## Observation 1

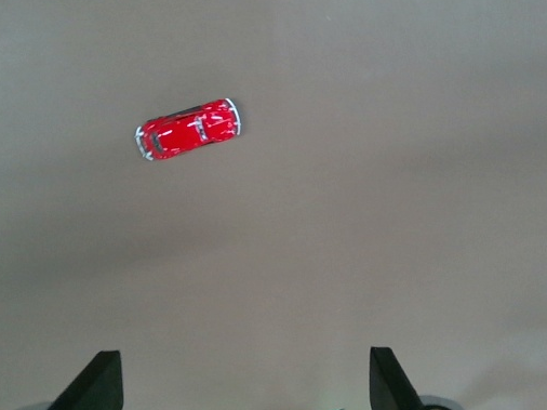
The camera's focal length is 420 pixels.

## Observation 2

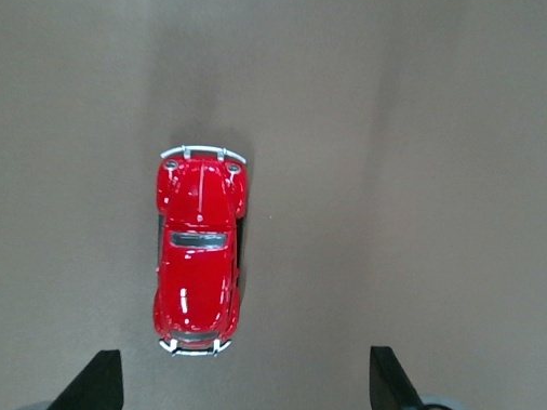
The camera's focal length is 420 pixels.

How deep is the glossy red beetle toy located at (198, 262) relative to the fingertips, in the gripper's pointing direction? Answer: 4.2 centimeters
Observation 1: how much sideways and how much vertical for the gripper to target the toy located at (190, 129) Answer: Left: 8.2 centimeters, then up: 11.1 centimeters
